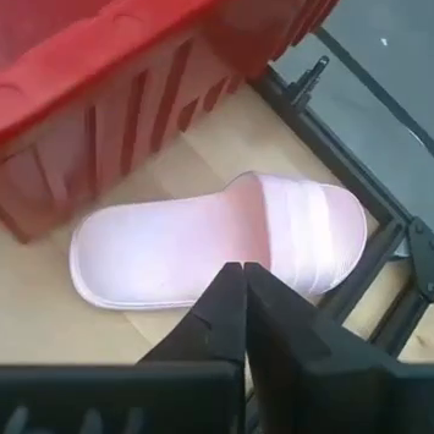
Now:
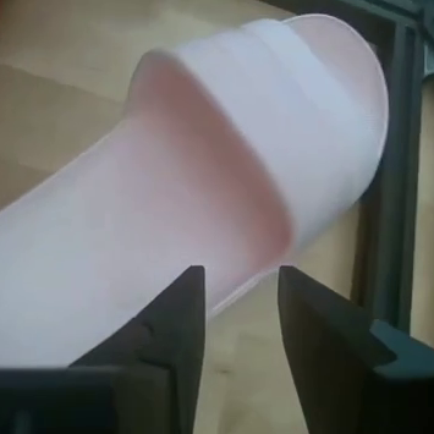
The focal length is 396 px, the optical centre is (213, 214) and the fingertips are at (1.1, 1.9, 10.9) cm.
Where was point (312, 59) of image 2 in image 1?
[330, 213]
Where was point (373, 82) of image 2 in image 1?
[358, 242]
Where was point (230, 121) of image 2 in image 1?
[268, 225]
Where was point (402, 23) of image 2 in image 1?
[397, 220]
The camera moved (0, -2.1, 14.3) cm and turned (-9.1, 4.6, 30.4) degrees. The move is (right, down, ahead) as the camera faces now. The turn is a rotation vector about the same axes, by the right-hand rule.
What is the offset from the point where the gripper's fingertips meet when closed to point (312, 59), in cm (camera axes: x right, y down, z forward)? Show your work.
In image 1: (330, 213)
Lens distortion: small
With the camera's turn undone = (330, 213) rotated by (9.1, -4.6, -30.4) degrees = (267, 101)
Shift in x = 267 - 312 = -45 px
Pixels from centre = 267 - 213 = 54 px
Depth = (focal length · move right - pixels from centre · move ahead) / shift = (396 · 0 - 54 · 14.3) / (-45) = (0 - 772.2) / (-45) = -772.2 / (-45) = 17.2 cm
Right of the camera = (x - centre x) · depth / focal length = (312 - 213) · 17.2 / 396 = 4.3 cm
Down from the camera = (y - centre y) · depth / focal length = (59 - 214) · 17.2 / 396 = -6.7 cm
From the fingertips = (right, down, depth) - fingertips = (4.3, -6.7, 17.2) - (1.1, 1.9, 10.9) = (3.2, -8.6, 6.3) cm
Would closing now pinch that exact spot? no
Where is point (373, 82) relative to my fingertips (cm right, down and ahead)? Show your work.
In image 1: (358, 242)
Lens distortion: small
With the camera's turn undone = (358, 242) rotated by (9.1, -4.6, -30.4) degrees = (304, 113)
Shift in x = 304 - 373 = -69 px
Pixels from centre = 304 - 213 = 91 px
Depth = (focal length · move right - pixels from centre · move ahead) / shift = (396 · 0 - 91 · 14.3) / (-69) = (0 - 1301.3) / (-69) = -1301.3 / (-69) = 18.9 cm
Right of the camera = (x - centre x) · depth / focal length = (373 - 213) · 18.9 / 396 = 7.6 cm
Down from the camera = (y - centre y) · depth / focal length = (82 - 214) · 18.9 / 396 = -6.3 cm
From the fingertips = (right, down, depth) - fingertips = (7.6, -6.3, 18.9) - (1.1, 1.9, 10.9) = (6.5, -8.2, 8.0) cm
Would closing now pinch that exact spot? no
